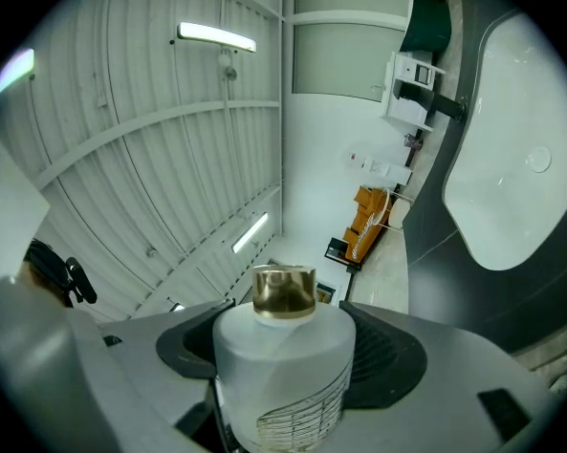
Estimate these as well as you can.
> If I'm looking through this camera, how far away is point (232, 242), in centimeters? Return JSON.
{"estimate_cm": 312.7}
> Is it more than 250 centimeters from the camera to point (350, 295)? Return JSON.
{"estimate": true}
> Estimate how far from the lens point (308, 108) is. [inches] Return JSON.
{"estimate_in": 97.0}
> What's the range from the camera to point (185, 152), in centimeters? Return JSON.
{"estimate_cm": 154.6}
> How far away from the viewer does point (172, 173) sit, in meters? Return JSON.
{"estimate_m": 1.503}
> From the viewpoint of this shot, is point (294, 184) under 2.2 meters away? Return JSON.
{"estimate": false}
